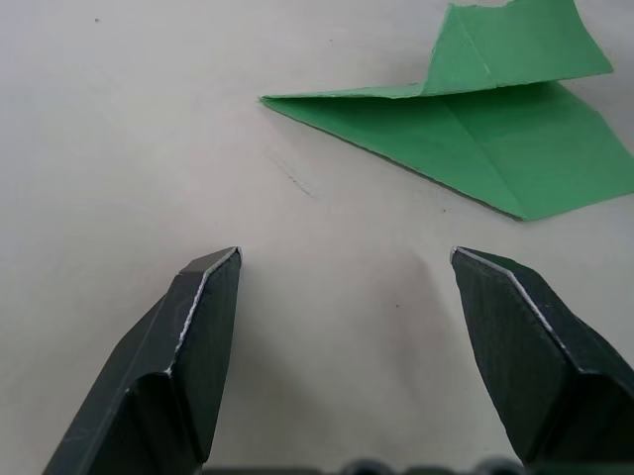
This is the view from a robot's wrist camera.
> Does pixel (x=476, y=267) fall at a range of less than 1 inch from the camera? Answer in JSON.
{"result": false}
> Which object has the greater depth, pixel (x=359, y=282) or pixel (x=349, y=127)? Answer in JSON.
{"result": "pixel (x=349, y=127)"}
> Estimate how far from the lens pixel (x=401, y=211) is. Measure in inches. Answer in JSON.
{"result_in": 5.1}
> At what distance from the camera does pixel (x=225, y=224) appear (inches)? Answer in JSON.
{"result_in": 4.4}
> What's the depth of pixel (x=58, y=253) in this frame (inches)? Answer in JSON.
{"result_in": 3.9}
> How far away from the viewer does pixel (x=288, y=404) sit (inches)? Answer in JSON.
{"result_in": 3.6}
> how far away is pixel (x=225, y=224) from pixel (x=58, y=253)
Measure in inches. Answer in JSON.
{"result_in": 1.7}
